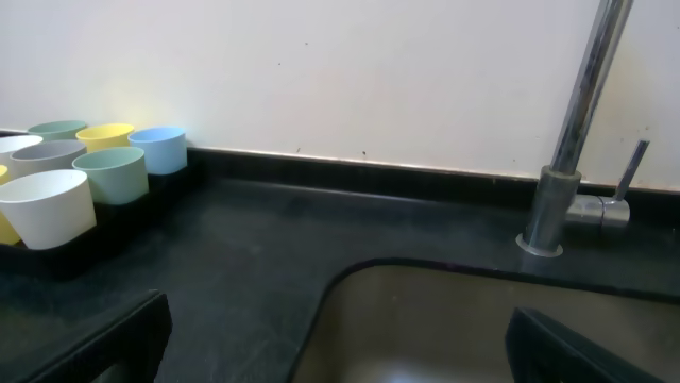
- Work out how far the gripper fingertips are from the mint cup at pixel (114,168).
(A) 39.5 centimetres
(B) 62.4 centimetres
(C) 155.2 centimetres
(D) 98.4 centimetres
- A
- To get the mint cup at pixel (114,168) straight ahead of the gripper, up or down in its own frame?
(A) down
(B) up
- A
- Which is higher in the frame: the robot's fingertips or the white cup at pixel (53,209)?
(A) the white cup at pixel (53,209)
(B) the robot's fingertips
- A
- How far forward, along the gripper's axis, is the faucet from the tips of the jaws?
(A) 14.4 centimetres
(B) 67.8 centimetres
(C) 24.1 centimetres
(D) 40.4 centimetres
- C
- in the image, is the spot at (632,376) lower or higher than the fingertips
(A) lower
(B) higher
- A
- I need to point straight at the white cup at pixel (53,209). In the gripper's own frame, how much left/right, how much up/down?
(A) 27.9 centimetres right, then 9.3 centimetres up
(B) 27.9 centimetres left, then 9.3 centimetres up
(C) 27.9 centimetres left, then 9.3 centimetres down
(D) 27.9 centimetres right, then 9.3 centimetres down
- C
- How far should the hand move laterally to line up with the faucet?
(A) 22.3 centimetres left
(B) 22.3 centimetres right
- B
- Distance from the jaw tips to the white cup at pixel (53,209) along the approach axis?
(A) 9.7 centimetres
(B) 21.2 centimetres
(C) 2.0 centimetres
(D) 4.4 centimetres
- B
